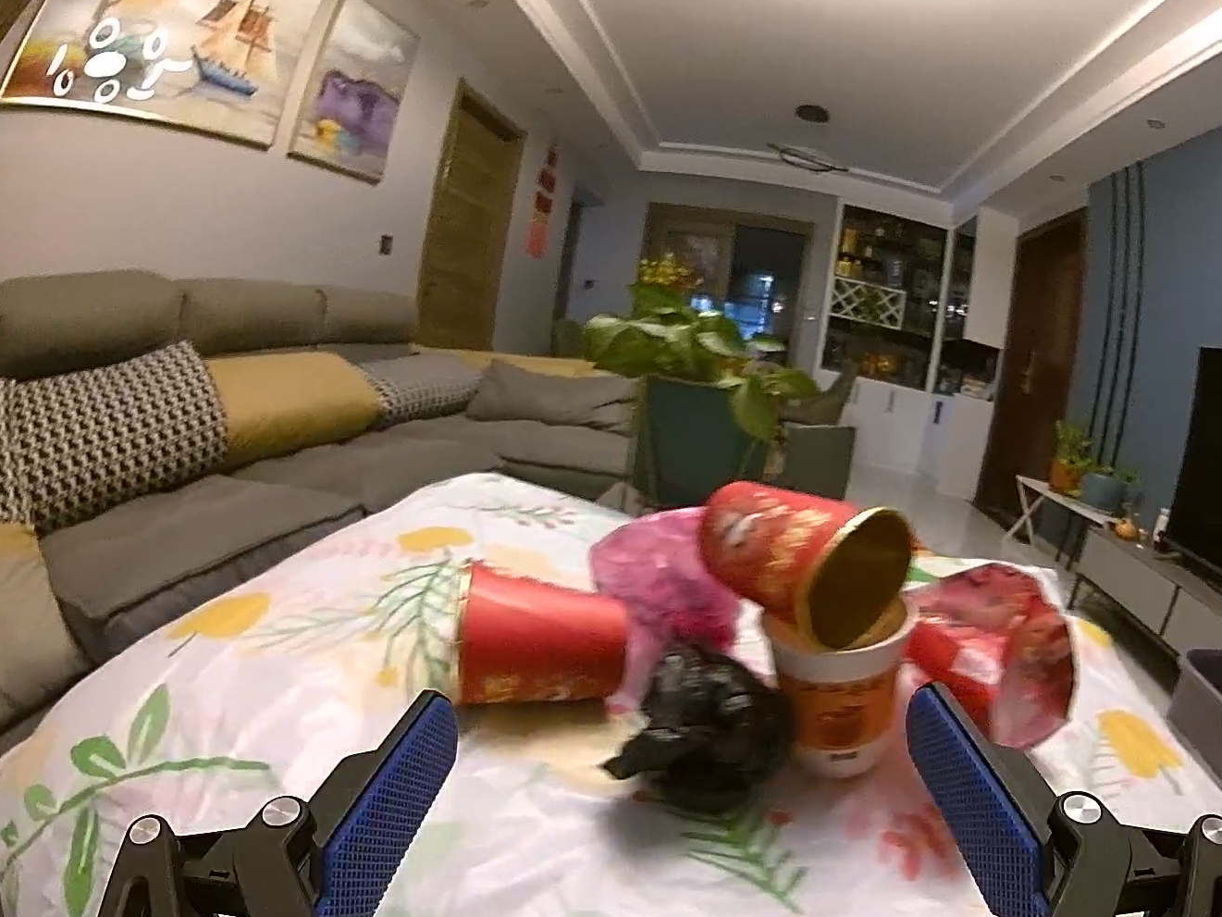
Input: If this image were projected onto a thin translucent screen, which side of the potted plant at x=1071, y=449 would the red cup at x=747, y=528 seem to be on, left or right, to someone standing beside the projector?
Output: left
Input: In a re-render with exponential distance fog, which would show weaker contrast, the potted plant or the red cup?
Output: the potted plant
Input: If the arm reached for the image centre instead of the potted plant, which way would it be off from the potted plant, right or left?
Output: left
Input: Would the red cup need a longer hook than the potted plant to pull it in to the camera?
Output: no
